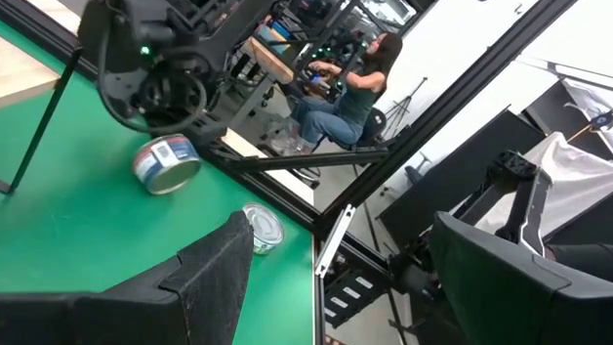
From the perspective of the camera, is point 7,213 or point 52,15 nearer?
point 7,213

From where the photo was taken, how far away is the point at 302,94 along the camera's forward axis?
2725mm

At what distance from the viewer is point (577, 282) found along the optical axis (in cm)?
5.9

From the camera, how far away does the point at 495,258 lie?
0.07 metres

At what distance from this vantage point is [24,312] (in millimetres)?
36

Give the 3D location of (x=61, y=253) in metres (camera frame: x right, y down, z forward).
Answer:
(-0.244, 0.081, 0.314)

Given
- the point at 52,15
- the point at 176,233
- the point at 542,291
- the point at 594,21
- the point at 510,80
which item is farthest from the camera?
the point at 510,80

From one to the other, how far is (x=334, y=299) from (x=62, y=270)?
578 millimetres

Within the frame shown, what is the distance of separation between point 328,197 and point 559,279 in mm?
2979

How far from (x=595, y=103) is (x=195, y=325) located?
203.85 inches

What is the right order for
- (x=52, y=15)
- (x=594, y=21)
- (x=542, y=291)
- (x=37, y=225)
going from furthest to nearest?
(x=594, y=21)
(x=52, y=15)
(x=37, y=225)
(x=542, y=291)

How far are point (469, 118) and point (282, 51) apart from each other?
2.78 meters

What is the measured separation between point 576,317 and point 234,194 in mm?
562

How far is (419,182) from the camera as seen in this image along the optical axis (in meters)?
3.51

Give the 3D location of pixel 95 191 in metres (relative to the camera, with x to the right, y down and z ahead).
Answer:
(-0.260, 0.023, 0.390)

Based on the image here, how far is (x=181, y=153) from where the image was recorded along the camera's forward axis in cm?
42.1

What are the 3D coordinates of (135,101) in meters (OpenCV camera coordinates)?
(-0.199, -0.083, 0.368)

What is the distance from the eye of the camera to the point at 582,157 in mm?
2215

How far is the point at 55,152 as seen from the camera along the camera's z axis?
0.39 meters

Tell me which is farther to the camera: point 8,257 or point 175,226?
point 175,226

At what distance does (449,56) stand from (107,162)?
15.377ft

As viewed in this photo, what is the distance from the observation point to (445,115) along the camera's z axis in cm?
56.5
